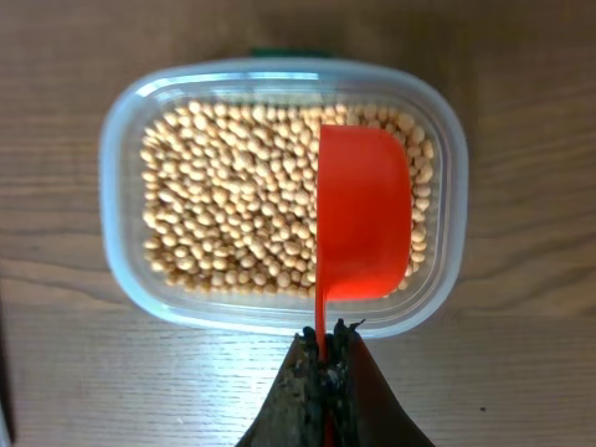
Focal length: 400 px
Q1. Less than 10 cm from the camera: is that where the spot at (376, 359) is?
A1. no

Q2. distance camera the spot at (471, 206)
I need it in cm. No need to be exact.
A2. 23 cm

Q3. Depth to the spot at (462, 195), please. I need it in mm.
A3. 166 mm

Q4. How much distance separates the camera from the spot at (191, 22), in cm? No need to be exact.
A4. 24 cm

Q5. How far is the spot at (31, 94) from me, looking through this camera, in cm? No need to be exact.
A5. 26 cm

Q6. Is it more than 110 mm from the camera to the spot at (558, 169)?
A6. yes

